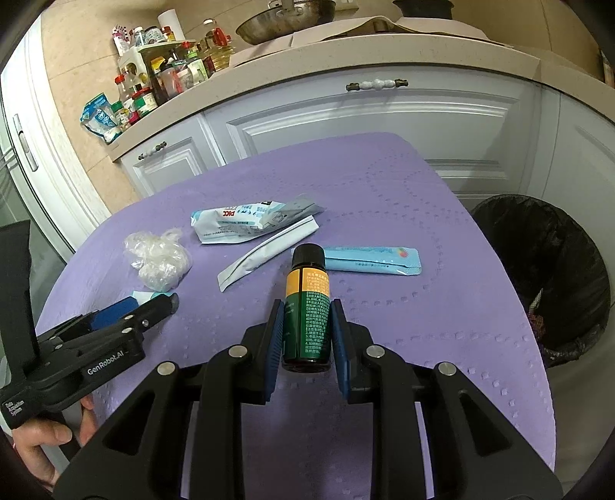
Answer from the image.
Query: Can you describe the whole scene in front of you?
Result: You are looking over a purple-covered table in a kitchen, with a small bottle between your gripper's fingers and a few wrappers and a crumpled clear bag around it. Behind the table are white cabinets under a counter holding jars, bottles and a metal pan, and a bin with a black liner is on the right. A hand is visible at the lower left, beside a black device labelled GenRobot.AI.
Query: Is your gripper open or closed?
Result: The gripper's fingers are partly open, with the bottle between them.
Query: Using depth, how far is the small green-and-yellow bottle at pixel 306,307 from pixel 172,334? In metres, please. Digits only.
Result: 0.13
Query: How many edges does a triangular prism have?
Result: A triangular prism has nine edges.
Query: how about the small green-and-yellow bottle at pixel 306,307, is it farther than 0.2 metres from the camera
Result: no
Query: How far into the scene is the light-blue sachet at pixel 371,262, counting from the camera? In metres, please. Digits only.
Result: 0.15
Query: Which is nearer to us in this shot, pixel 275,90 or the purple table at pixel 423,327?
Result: purple table at pixel 423,327
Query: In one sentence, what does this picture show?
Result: A black gripper is positioned at a small dark-green bottle with a black cap on a purple surface in a kitchen, with wrappers and a crumpled plastic bag lying nearby.
